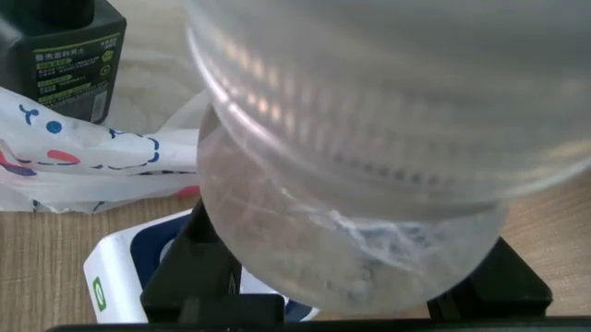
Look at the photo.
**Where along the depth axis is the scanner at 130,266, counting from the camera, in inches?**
5.5 inches.

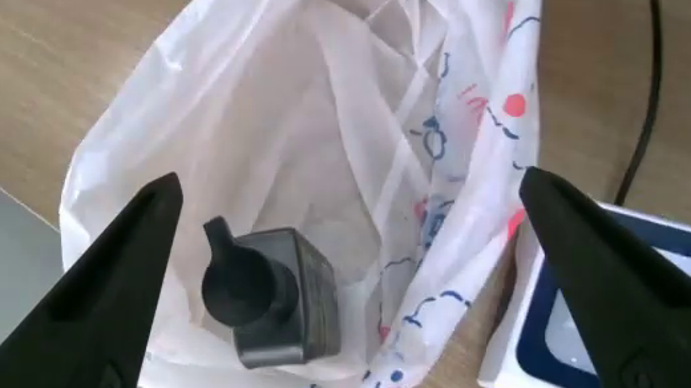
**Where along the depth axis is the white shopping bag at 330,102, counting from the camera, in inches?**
12.4 inches.

